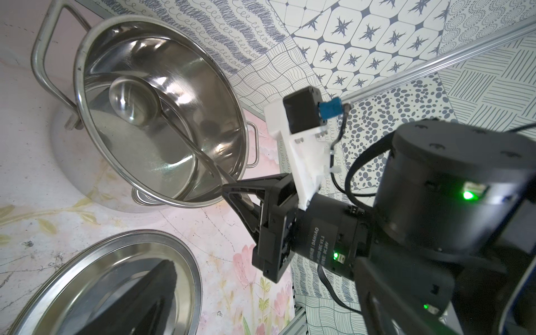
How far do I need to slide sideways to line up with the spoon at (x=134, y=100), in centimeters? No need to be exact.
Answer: Left: 20 centimeters.
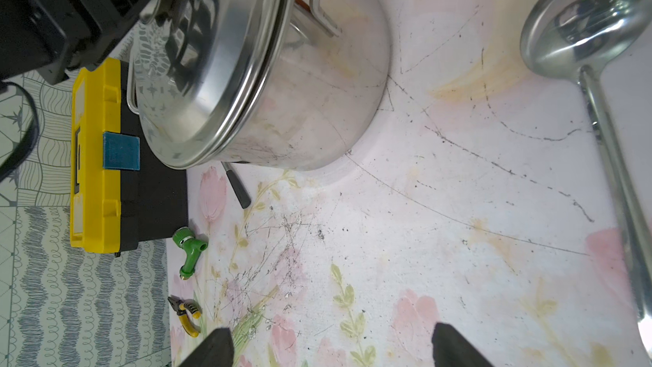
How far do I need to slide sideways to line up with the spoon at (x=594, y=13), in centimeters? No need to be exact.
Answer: Right: 18 centimeters.
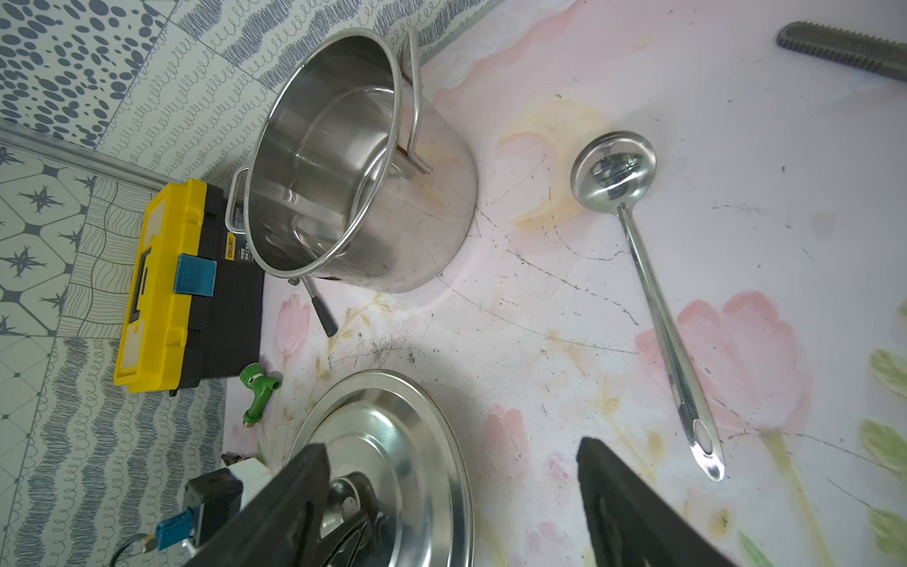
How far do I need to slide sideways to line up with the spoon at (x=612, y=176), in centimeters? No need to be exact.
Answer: Right: 15 centimeters.
